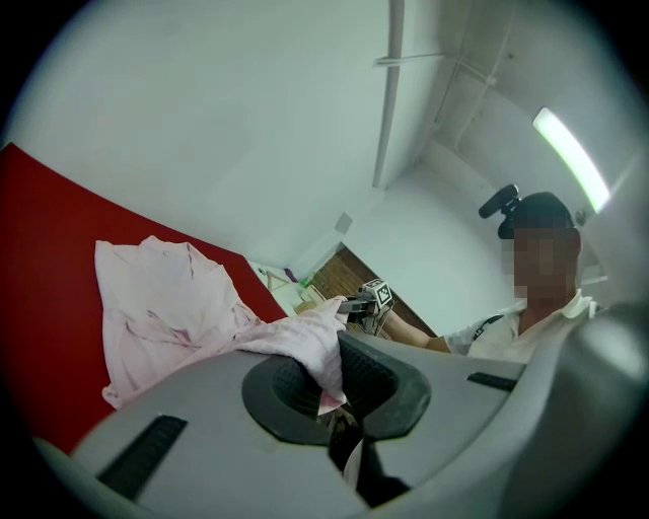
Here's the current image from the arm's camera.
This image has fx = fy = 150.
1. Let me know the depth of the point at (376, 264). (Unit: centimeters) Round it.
160 centimeters.
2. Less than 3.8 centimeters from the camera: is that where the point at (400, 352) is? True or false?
false
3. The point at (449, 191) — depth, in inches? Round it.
I'd say 64 inches.
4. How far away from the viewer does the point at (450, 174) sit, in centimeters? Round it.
About 155 centimeters from the camera.
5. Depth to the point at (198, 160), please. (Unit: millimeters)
About 391 millimeters.
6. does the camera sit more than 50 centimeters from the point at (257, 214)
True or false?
true
